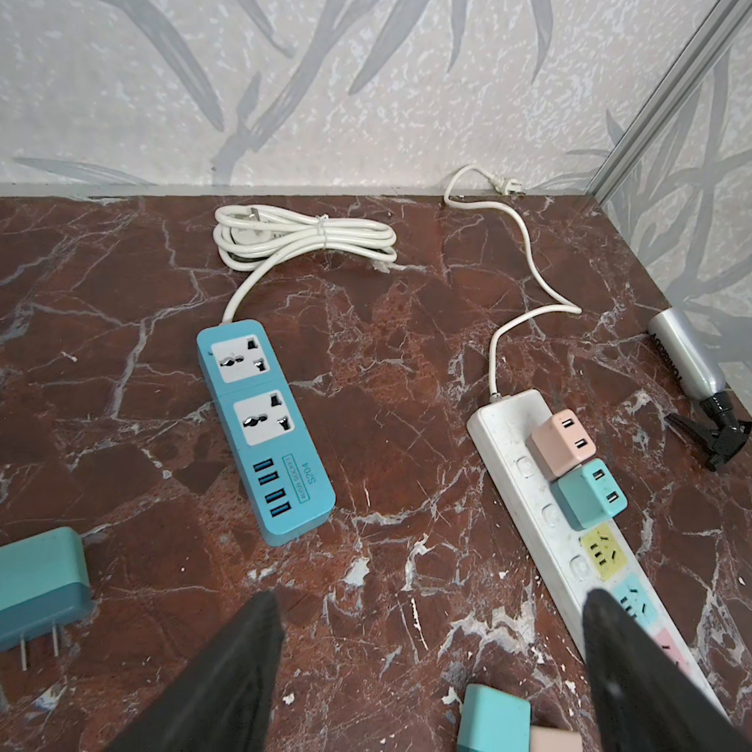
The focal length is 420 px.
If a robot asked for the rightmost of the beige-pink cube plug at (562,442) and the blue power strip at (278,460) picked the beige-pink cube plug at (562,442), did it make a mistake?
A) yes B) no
B)
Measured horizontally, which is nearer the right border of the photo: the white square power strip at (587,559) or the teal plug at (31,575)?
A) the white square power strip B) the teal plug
A)
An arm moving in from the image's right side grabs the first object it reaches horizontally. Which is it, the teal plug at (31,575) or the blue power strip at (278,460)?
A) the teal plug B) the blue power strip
B)
